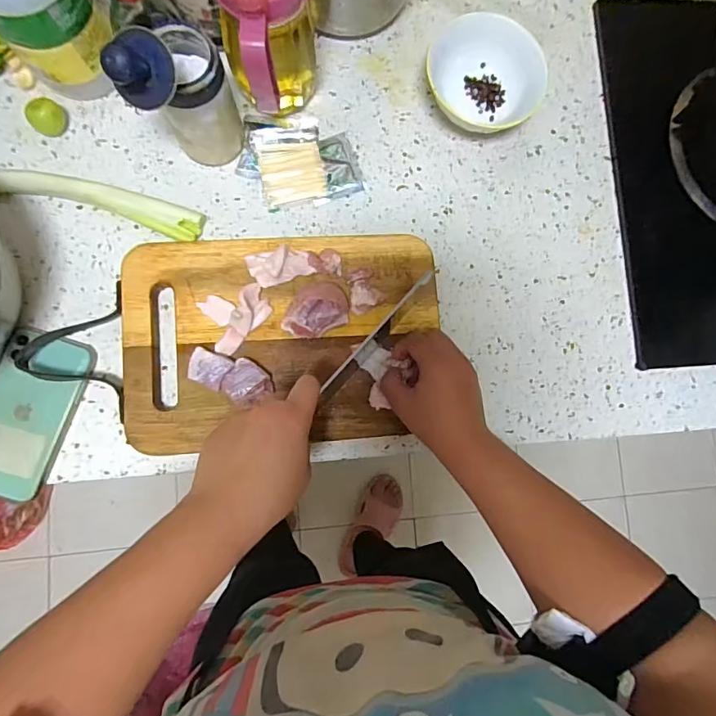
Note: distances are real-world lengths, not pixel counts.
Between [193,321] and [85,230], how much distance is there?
0.147 meters

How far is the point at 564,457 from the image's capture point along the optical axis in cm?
123.8

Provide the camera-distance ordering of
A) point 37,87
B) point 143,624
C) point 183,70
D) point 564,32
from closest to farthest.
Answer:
1. point 143,624
2. point 183,70
3. point 37,87
4. point 564,32

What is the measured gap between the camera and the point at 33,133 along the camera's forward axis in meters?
0.483

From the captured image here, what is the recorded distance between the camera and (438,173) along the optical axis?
0.502 m

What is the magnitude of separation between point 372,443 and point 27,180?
0.408 metres

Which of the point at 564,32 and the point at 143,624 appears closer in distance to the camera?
the point at 143,624

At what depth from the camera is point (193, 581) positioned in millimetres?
268

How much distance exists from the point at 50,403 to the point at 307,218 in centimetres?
30.1

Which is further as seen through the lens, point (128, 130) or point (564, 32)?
point (564, 32)

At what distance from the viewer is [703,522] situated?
140.3 centimetres

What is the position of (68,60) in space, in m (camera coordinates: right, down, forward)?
(-0.256, -0.265, 0.428)

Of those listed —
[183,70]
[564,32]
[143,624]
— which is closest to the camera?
[143,624]

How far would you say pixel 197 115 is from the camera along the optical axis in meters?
0.414

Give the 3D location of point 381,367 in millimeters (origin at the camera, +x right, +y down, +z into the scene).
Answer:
(24, 9, 448)

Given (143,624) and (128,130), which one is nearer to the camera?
(143,624)

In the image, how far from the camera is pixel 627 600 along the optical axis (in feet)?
0.877

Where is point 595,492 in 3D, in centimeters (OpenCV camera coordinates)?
(65.9, 37.1, 123.8)

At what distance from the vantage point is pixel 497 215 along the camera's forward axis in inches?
19.73

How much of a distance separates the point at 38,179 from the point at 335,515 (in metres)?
0.976

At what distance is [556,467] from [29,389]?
3.900 ft

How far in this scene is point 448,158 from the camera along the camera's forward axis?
50.5 cm

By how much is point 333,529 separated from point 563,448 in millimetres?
660
